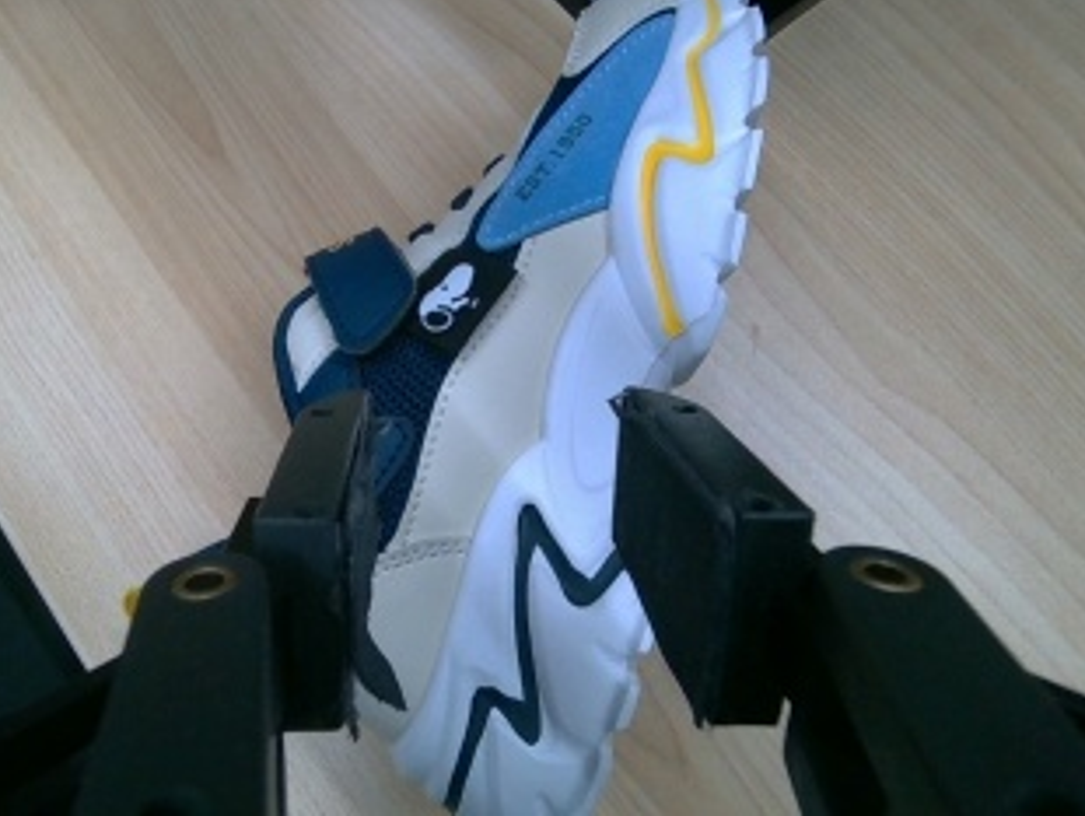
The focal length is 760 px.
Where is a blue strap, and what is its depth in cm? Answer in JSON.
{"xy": [358, 271], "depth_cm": 17.2}
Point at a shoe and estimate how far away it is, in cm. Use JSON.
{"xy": [544, 302], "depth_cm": 15.9}
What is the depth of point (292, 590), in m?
0.072
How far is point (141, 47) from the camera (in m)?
0.270
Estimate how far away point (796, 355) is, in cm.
23.8
